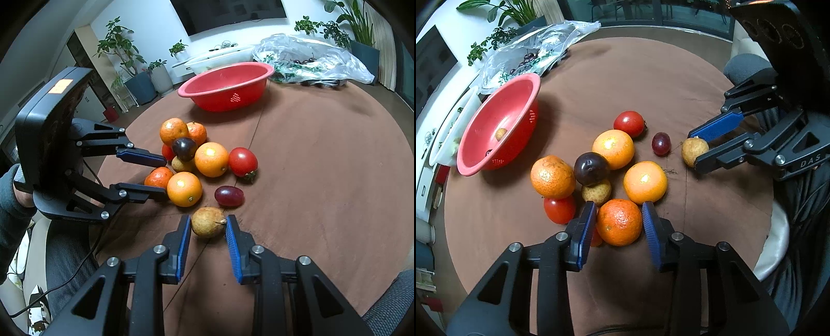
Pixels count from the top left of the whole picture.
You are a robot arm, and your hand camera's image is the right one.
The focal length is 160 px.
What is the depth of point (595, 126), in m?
0.194
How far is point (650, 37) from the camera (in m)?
1.298
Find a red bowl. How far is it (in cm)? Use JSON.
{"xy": [494, 129], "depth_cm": 24.0}
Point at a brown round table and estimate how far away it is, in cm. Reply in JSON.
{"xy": [674, 83], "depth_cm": 20.6}
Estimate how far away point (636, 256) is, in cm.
12.3
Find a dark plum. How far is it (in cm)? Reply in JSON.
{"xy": [591, 168], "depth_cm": 11.8}
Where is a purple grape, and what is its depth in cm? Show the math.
Location: (661, 147)
Endpoints: (658, 132), (663, 157)
Size in pixels = √((663 - 658)² + (157 - 132)²) = 25 px
Actual size ≈ 2.5 cm
Depth = focal length × actual size / size in pixels = 160 × 2.5 / 25 = 16.0 cm
